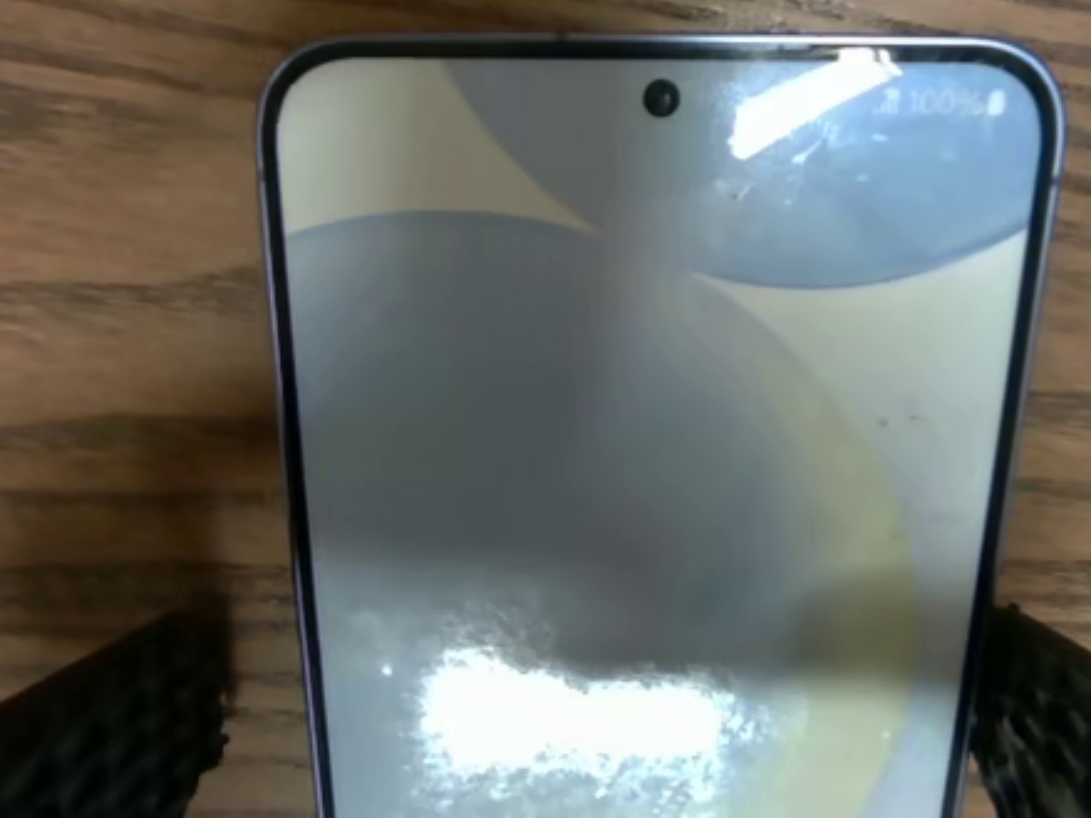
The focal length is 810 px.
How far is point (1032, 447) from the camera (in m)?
0.092
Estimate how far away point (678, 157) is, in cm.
7.5
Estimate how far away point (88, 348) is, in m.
0.088
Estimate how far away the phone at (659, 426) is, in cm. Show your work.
Physical size ≈ 7.5 cm
Opposite edges: (283, 426), (1017, 426)
Apparent size = 1017 - 283 = 734 px
Distance = focal length * physical size / apparent size = 810 * 7.5 / 734 = 8.3 cm
